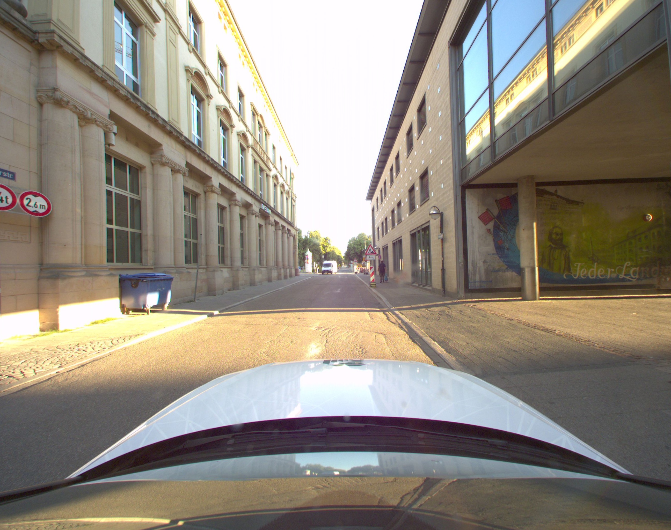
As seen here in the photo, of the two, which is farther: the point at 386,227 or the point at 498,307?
the point at 386,227

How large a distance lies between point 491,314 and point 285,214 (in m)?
27.9

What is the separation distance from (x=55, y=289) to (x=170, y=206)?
509 cm

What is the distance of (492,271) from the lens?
9268 mm

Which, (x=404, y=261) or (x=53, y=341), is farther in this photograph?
(x=404, y=261)

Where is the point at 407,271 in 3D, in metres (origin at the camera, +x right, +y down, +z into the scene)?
(4.52, 0.54, 16.94)

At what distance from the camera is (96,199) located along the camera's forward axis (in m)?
7.24

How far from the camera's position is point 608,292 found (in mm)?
9163

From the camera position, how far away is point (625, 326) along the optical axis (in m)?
4.99

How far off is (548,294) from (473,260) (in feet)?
9.80

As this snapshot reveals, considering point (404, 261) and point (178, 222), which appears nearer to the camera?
point (178, 222)

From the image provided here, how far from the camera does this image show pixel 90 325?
6.79m

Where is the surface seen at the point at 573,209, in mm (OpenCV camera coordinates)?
(8597, -1954, 9244)

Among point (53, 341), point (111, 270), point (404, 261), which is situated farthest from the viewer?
point (404, 261)

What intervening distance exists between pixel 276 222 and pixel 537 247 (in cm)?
2374

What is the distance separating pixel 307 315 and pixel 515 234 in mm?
8115

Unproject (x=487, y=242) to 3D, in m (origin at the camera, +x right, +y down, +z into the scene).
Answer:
(5.44, -0.78, 9.29)

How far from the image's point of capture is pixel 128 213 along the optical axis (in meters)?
9.17

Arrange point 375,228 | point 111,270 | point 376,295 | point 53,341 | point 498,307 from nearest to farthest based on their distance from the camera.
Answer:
point 53,341 → point 498,307 → point 111,270 → point 376,295 → point 375,228

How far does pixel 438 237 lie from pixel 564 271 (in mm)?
4506

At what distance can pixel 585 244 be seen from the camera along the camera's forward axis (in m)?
9.22

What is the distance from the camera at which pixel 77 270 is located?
6.62m

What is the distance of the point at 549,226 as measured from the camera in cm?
925
